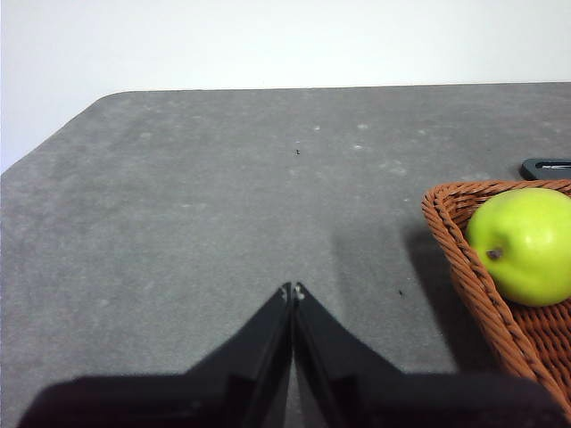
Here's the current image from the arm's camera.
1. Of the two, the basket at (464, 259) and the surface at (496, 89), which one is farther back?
the surface at (496, 89)
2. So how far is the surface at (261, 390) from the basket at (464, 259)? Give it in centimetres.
17.7 centimetres
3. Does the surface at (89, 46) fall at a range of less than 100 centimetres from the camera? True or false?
true
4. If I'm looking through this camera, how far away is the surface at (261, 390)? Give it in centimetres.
7.9 centimetres
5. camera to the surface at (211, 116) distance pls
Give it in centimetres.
61.3 centimetres
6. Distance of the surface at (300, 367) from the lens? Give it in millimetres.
111 millimetres
